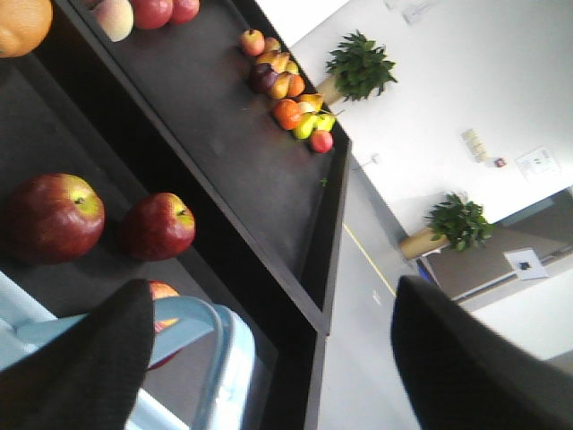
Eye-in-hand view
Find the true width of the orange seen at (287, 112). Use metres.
Approximately 0.086 metres
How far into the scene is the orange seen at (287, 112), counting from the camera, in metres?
Approximately 1.320 metres
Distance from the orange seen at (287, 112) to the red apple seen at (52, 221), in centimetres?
Approximately 101.9 centimetres
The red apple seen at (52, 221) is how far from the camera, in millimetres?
Approximately 361 millimetres
